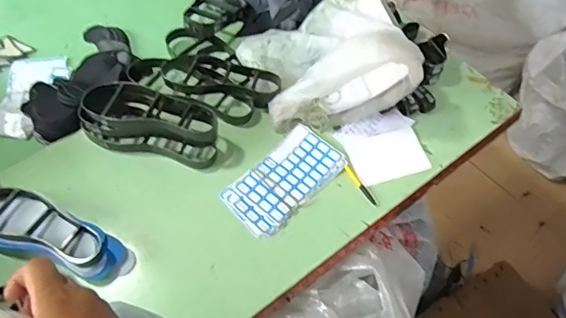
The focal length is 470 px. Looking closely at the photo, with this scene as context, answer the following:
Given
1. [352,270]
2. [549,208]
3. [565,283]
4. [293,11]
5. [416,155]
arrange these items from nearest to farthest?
[352,270] → [416,155] → [293,11] → [565,283] → [549,208]

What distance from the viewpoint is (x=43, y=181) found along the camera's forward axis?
2.938 feet

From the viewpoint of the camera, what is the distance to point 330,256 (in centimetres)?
84.6

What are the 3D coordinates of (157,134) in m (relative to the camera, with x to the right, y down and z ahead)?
(-0.245, -0.047, 0.920)

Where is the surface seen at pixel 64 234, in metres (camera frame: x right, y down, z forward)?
(-0.376, 0.130, 0.812)

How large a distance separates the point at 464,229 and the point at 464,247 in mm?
134

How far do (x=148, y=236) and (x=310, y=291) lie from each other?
1.012ft

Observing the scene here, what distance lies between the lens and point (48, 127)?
93.6cm

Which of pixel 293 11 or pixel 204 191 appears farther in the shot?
pixel 293 11

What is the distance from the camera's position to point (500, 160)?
6.040 ft

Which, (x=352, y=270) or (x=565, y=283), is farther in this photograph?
(x=565, y=283)

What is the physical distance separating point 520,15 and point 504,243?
31.57 inches

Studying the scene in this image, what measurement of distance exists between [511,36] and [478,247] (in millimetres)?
768

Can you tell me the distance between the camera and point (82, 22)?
1.14m

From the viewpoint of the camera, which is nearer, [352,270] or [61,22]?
[352,270]

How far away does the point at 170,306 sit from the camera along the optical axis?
792 mm

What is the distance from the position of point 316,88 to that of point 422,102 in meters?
0.25

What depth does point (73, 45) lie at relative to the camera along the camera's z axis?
1092mm

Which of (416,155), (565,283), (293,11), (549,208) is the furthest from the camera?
(549,208)

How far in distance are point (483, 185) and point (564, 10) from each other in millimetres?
665

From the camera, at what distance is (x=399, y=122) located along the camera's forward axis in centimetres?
101.4

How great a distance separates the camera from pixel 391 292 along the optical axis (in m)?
0.86

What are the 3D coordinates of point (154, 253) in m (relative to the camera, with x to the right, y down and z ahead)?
(-0.228, 0.167, 0.838)
